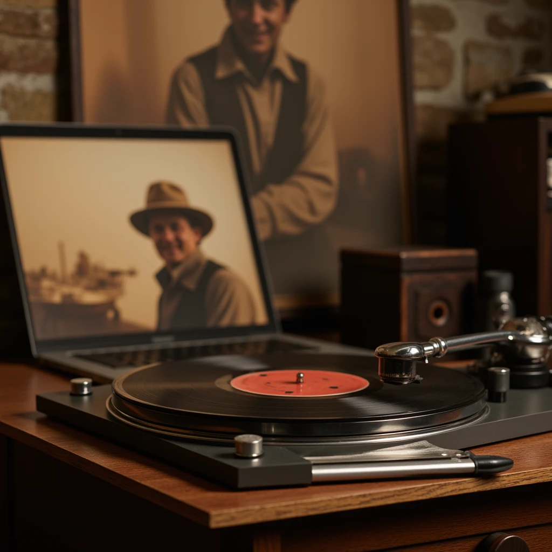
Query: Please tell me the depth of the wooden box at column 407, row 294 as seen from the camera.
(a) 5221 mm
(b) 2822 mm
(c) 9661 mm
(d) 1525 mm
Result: (d) 1525 mm
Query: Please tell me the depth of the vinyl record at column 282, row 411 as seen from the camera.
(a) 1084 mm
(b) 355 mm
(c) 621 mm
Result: (a) 1084 mm
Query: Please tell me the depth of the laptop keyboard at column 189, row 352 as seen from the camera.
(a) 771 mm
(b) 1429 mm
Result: (b) 1429 mm
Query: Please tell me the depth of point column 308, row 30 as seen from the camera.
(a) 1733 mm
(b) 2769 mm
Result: (a) 1733 mm
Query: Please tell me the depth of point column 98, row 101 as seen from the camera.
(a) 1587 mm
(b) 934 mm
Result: (a) 1587 mm
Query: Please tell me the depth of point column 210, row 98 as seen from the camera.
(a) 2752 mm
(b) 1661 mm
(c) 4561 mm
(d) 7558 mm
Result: (b) 1661 mm
